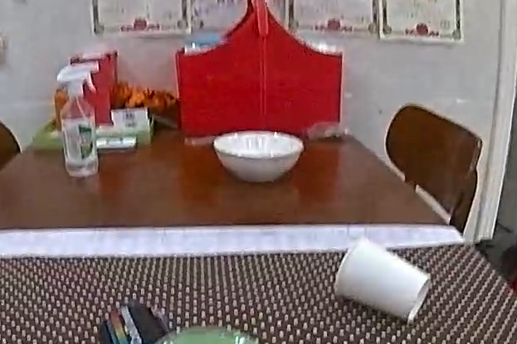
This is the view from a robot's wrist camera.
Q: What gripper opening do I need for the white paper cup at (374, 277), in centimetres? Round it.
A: Something like 6 centimetres.
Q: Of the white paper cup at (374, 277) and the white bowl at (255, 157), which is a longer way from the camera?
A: That's the white bowl.
